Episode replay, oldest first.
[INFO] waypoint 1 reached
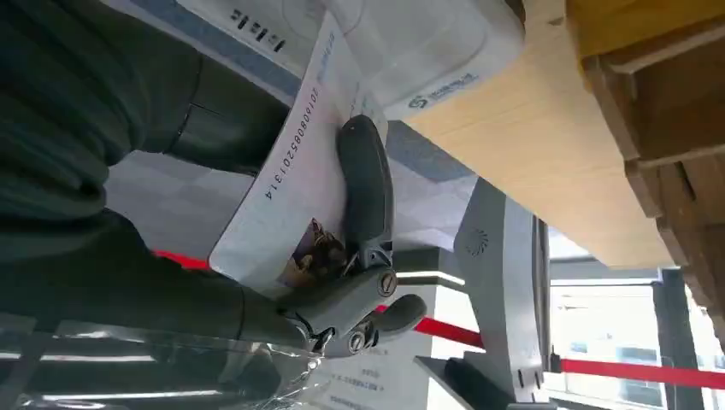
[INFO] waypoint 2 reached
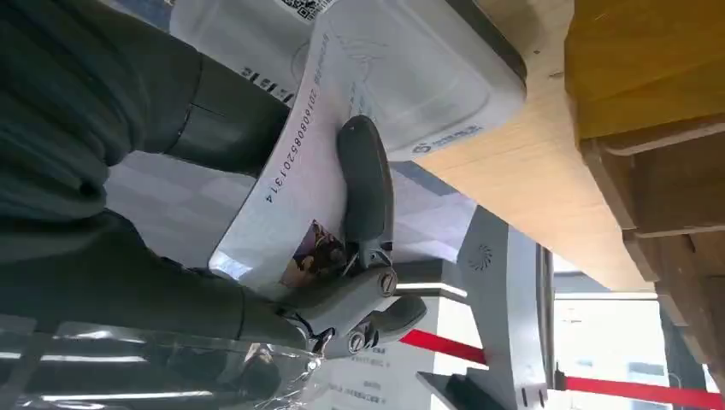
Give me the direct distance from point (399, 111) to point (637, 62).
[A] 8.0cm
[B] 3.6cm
A
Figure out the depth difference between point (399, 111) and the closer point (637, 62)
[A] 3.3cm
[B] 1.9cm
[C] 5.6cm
C
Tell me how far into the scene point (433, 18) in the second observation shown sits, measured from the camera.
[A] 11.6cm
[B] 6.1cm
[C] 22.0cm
A
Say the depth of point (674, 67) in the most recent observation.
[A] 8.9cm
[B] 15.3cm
A
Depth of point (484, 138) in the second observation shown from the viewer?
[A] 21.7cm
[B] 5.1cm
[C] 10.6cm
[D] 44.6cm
A
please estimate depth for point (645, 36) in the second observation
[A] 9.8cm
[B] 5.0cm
A
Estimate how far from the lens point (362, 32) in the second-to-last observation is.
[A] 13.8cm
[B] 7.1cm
A
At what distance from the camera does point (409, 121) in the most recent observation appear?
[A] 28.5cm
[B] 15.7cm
B
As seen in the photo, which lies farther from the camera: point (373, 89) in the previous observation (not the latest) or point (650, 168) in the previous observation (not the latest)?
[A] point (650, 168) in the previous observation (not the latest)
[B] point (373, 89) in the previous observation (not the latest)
B
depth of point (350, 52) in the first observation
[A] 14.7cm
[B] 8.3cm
A
